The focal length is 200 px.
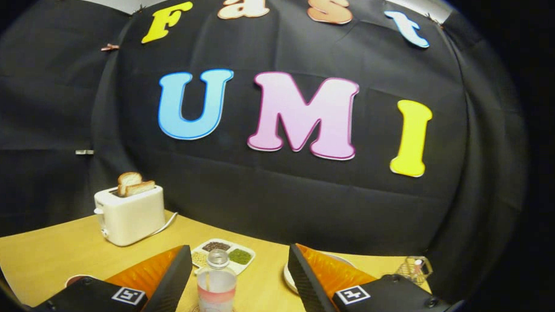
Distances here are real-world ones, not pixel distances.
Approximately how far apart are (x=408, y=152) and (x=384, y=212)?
0.248 m

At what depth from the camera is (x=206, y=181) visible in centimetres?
67.8

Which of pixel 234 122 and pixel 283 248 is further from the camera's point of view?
pixel 234 122

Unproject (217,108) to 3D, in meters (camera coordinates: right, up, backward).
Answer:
(-0.206, 0.199, -0.666)

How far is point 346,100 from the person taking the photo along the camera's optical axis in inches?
23.97

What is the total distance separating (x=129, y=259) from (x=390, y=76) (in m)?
1.048

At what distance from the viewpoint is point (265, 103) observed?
0.643 metres

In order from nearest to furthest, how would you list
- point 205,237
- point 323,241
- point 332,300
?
point 332,300, point 205,237, point 323,241

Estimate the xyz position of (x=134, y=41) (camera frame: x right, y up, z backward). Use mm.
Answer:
(-776, 805, -740)

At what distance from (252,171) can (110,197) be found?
45.4cm

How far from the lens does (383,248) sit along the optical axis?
59.3cm

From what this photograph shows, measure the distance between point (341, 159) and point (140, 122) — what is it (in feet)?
2.749

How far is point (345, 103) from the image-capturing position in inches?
23.99

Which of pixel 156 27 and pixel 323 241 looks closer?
pixel 323 241

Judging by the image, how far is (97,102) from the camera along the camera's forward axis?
2.442ft

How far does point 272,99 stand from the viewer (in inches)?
25.16

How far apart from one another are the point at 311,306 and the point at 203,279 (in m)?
0.201

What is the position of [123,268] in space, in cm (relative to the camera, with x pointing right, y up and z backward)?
(-35.2, -30.7, -28.8)

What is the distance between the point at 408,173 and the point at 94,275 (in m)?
0.969

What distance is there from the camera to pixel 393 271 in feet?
1.400

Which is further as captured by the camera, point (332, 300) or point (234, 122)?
point (234, 122)

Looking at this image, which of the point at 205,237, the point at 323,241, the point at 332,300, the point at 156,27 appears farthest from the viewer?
the point at 156,27

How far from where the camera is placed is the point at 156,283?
0.228ft
